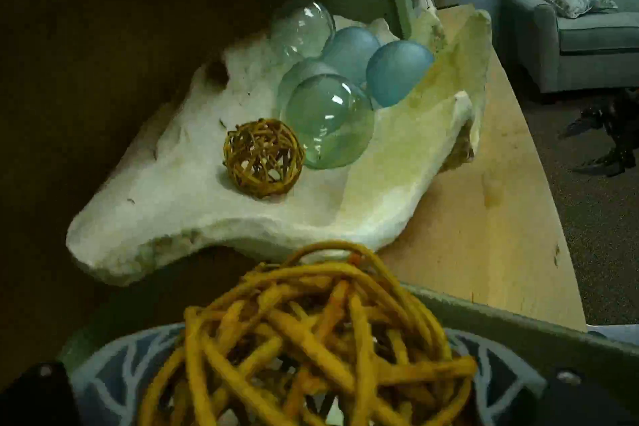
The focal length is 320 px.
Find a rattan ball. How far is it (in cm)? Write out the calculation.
Location: (265, 155)
Endpoints: (227, 170), (302, 147)
Apparent size = √((302 - 227)² + (170 - 147)²) = 78 px
True size ≈ 7.5 cm
Depth = focal length · true size / apparent size = 320 · 7.5 / 78 = 30.8 cm
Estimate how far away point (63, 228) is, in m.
0.323
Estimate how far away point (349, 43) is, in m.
0.457
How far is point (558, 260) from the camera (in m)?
0.254
